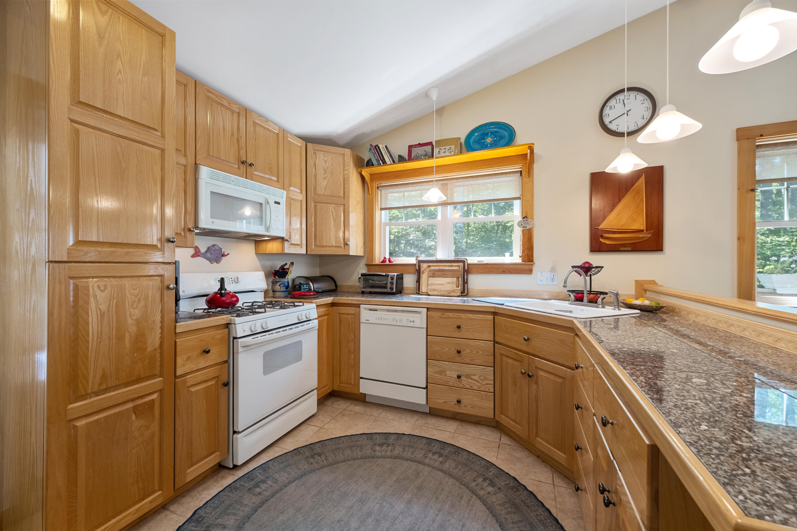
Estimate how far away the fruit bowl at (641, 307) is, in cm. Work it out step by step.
Edges: (622, 303), (663, 308)
Real size ≈ 25.8 cm
Apparent size = √((663 − 622)² + (308 − 303)²) = 41 px
Focal length ≈ 310 px
Distance = focal length × real size ÷ apparent size = 310 × 25.8 ÷ 41 = 195.1 cm
